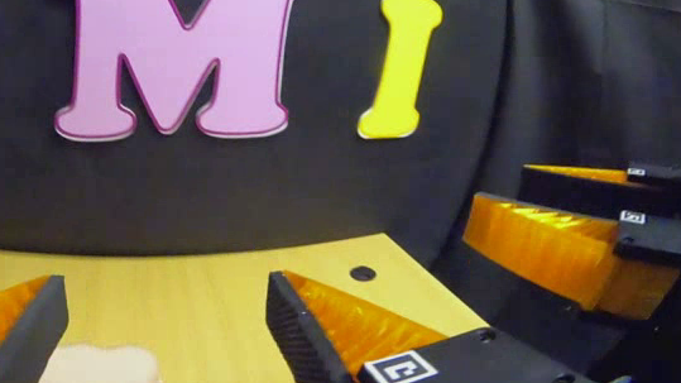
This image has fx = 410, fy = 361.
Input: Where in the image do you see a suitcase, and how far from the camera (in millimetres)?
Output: I don't see any suitcase in this image.
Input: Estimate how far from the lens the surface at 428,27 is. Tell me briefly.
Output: 725 mm or so.
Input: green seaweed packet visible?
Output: no
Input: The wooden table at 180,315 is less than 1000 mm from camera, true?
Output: yes
